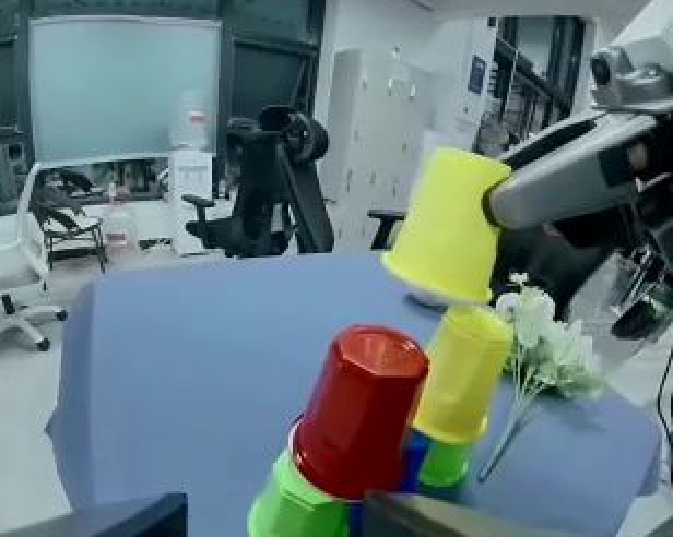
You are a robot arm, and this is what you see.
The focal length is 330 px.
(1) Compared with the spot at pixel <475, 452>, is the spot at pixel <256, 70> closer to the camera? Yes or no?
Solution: no
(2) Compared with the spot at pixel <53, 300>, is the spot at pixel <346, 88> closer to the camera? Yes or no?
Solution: no
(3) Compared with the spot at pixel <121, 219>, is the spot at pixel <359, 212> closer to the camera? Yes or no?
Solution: no
